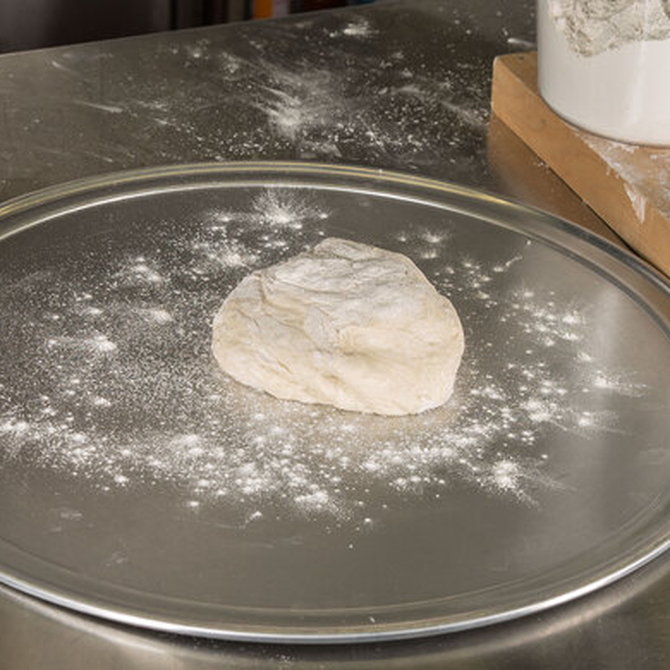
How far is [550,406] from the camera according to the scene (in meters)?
0.81

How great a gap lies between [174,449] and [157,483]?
1.2 inches

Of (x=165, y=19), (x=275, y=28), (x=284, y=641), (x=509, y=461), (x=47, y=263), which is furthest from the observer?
(x=165, y=19)

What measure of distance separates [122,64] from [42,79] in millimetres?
69

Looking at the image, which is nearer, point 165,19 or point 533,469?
point 533,469

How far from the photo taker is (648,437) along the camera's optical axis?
792 millimetres

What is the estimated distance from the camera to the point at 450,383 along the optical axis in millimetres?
812

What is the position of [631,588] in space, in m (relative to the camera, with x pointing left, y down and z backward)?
(-0.14, 0.12, -0.70)

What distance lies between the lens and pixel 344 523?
715mm

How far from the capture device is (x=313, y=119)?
1117 mm

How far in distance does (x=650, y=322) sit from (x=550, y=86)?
246mm

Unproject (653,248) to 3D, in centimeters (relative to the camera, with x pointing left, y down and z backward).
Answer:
(-21, -6, -96)

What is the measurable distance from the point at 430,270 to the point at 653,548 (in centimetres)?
28

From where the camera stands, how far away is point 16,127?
42.8 inches

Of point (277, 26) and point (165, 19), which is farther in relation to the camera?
point (165, 19)

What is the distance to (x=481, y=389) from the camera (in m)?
0.82

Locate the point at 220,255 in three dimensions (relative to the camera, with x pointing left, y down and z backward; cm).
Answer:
(7, -5, -93)

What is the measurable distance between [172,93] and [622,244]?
382 millimetres

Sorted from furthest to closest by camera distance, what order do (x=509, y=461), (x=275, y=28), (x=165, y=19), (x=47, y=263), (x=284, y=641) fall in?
(x=165, y=19) → (x=275, y=28) → (x=47, y=263) → (x=509, y=461) → (x=284, y=641)

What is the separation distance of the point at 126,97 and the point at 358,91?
0.18 m

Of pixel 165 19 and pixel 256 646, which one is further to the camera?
pixel 165 19

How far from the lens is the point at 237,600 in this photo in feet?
2.18

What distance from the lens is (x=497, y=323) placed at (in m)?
0.88
